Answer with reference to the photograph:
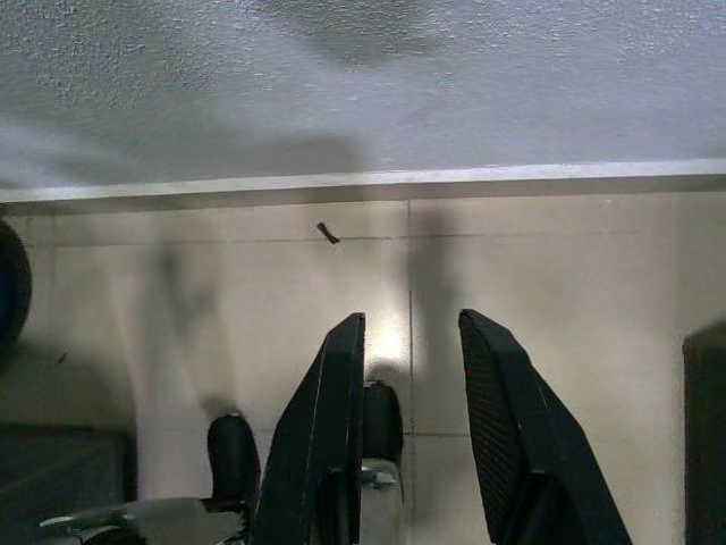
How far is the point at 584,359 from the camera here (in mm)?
658

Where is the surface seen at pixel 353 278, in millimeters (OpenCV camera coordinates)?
(-15, 17, 698)

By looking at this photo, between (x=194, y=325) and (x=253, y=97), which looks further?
(x=194, y=325)

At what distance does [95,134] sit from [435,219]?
450 mm

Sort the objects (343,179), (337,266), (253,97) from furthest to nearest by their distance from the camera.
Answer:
(337,266) > (343,179) > (253,97)

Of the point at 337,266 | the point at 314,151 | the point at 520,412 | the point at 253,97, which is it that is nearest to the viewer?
the point at 520,412

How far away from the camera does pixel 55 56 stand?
1.012ft

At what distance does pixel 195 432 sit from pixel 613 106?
69.2 centimetres

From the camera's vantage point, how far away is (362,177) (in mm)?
589

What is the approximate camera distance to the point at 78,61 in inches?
12.42

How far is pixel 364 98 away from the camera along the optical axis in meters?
0.377

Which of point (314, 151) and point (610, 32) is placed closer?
point (610, 32)

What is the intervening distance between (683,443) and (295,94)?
0.693 meters

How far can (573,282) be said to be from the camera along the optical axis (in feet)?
2.187

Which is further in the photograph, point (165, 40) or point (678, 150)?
point (678, 150)

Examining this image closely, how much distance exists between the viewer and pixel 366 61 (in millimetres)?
320

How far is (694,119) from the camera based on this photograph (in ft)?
1.394

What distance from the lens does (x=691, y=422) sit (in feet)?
2.097

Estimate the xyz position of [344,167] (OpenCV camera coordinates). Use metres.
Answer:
(-0.023, -0.123, 0.562)

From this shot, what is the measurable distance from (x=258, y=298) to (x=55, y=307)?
0.354 metres

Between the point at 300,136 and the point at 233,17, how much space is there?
0.635 ft

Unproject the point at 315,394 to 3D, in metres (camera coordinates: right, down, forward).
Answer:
(-0.008, 0.022, 0.078)

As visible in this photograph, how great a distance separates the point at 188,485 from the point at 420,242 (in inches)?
20.25
